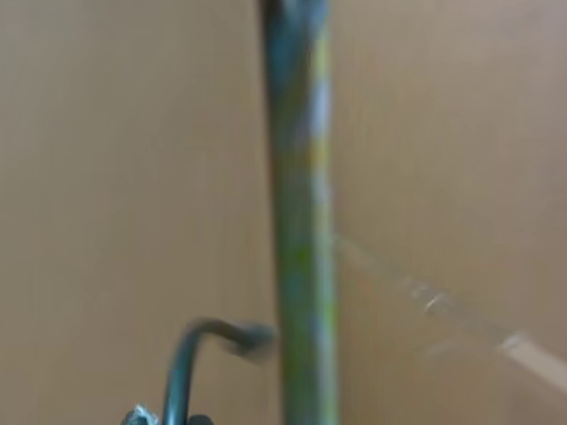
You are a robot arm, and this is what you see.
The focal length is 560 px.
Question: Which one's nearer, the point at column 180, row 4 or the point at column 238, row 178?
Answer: point at column 180, row 4

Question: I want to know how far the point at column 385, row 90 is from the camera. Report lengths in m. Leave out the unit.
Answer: 0.470

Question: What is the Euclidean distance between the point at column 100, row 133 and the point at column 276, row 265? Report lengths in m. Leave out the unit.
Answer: 0.225

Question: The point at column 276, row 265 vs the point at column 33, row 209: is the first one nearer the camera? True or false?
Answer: False

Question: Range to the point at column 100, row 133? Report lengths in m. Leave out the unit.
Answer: 0.442

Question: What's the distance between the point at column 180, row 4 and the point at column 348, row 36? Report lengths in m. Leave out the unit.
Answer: 0.145

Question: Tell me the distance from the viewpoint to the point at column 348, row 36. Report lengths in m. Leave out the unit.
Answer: 0.493

